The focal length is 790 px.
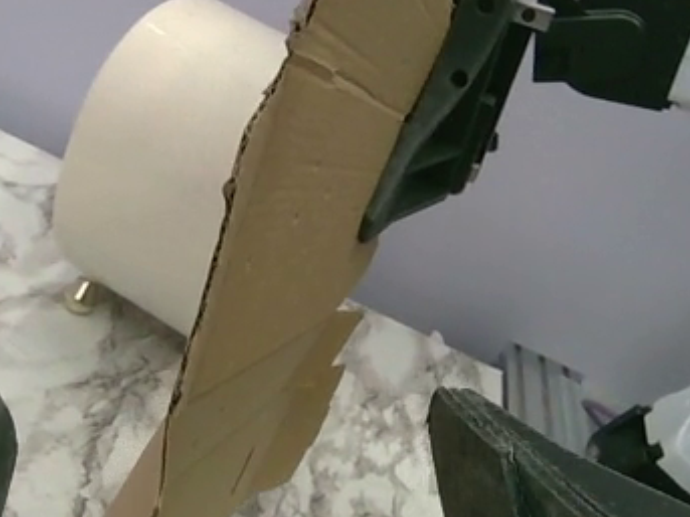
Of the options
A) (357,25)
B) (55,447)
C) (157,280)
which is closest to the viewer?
(357,25)

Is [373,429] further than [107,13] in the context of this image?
No

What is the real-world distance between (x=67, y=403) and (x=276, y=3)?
0.428 metres

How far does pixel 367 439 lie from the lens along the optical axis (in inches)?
26.09

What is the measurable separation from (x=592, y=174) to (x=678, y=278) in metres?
0.144

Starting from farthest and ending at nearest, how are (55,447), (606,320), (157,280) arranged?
(606,320), (157,280), (55,447)

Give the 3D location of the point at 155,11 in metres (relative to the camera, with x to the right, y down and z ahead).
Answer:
(-0.132, -0.172, 0.550)

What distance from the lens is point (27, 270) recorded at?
644 millimetres

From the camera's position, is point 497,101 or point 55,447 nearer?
point 497,101

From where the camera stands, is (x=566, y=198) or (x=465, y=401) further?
(x=566, y=198)

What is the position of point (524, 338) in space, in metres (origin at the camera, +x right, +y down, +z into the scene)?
(0.193, 0.089, 0.880)

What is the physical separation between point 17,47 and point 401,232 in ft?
1.474

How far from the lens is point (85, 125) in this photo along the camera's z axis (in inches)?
20.74

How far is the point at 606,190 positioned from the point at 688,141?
8.0 centimetres

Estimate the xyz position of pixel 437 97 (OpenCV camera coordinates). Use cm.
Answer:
(3.9, -6.8, 34.9)

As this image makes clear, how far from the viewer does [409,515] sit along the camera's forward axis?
61.1 cm

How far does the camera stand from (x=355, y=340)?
0.774 meters

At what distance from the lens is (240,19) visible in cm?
58.9

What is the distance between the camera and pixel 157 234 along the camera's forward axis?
538 millimetres

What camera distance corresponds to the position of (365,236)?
1.111 feet

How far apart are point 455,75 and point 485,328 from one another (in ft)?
1.833

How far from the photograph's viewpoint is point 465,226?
82.6 centimetres

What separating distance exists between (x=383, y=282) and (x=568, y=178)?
21.7cm
